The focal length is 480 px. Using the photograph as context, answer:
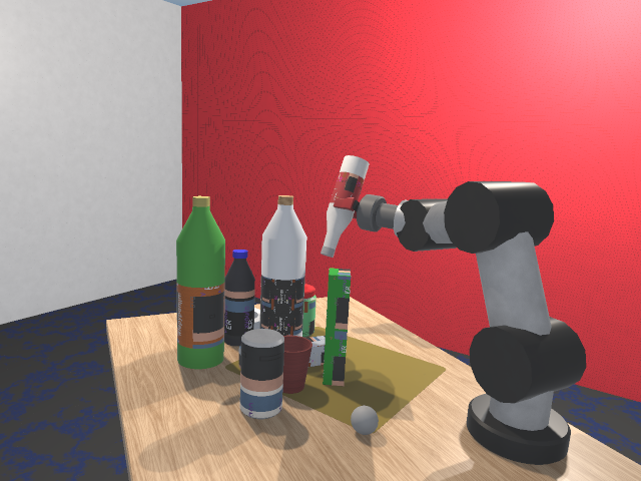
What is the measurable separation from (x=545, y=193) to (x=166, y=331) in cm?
77.8

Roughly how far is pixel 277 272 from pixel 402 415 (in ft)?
1.10

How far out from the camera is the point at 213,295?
2.772 ft

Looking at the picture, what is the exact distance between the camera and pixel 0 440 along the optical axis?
2006mm

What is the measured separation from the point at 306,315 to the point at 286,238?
20.8 centimetres

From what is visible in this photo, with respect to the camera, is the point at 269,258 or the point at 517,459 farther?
the point at 269,258

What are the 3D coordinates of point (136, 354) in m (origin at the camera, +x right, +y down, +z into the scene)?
(-0.356, 0.221, 0.902)

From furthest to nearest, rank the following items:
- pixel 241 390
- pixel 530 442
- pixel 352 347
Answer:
pixel 352 347, pixel 241 390, pixel 530 442

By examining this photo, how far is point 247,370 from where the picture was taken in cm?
70.1

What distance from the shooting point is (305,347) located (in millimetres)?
825

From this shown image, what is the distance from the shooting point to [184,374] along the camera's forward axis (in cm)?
83.7

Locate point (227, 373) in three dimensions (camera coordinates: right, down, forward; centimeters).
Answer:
(-16.8, 24.0, 85.1)

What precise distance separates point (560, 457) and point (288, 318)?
48.7 cm

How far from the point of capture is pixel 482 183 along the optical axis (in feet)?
2.22

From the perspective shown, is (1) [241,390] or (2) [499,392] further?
(1) [241,390]

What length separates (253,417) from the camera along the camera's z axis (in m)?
0.71

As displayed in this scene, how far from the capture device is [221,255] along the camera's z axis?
0.85 metres

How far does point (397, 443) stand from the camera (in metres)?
0.68

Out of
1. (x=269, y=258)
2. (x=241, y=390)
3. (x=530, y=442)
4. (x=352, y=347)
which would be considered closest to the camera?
(x=530, y=442)

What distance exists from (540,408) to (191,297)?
0.57m

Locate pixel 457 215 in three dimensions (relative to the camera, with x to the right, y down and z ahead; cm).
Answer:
(20.2, -3.6, 71.9)

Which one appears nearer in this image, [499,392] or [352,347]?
[499,392]

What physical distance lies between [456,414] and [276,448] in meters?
0.30
